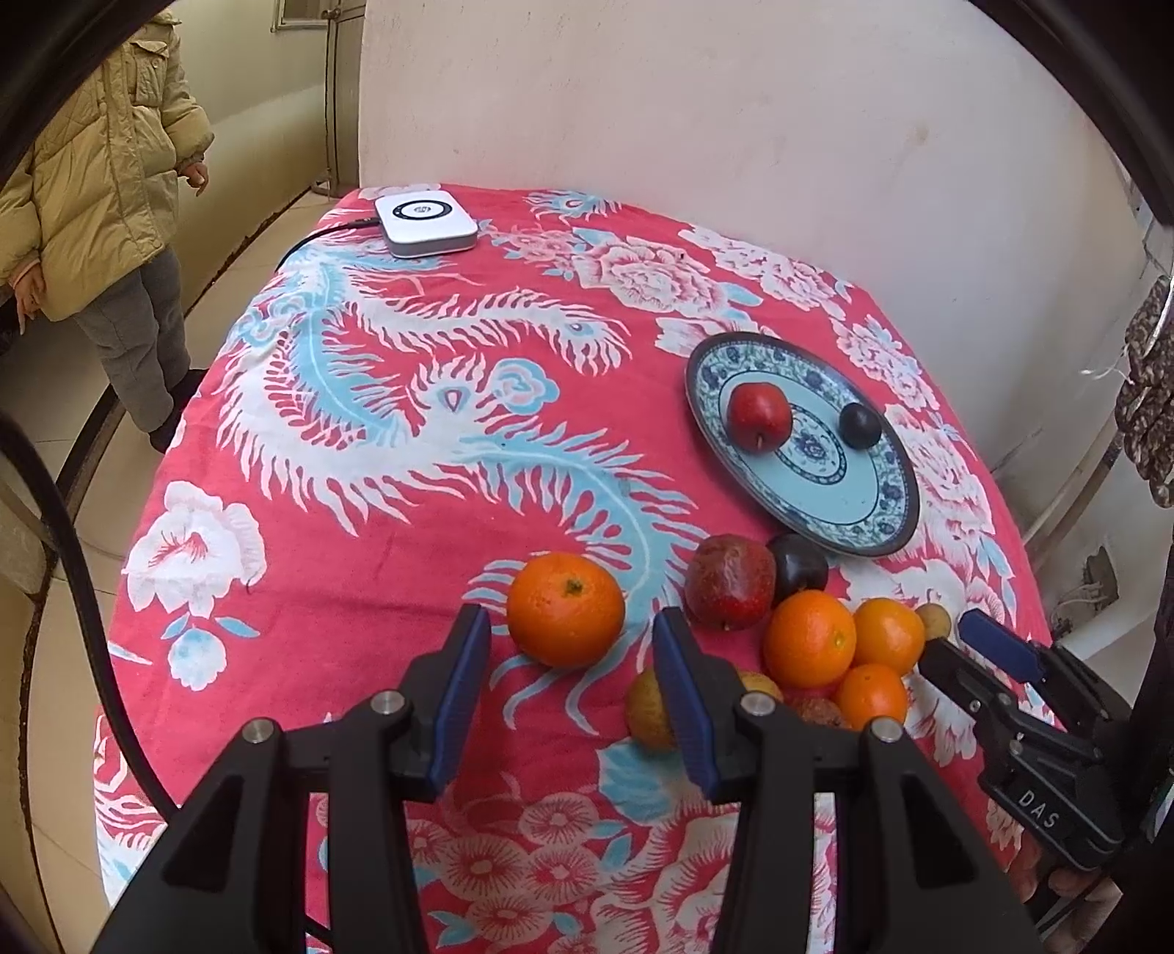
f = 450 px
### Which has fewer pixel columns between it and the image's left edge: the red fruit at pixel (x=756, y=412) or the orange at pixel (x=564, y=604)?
the orange

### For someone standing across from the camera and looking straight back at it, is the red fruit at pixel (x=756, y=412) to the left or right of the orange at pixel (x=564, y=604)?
left

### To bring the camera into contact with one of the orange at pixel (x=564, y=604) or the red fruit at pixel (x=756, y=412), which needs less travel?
the orange

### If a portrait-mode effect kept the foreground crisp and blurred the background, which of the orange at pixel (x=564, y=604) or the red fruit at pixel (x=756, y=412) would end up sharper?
the orange

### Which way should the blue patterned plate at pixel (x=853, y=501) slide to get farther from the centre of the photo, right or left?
right

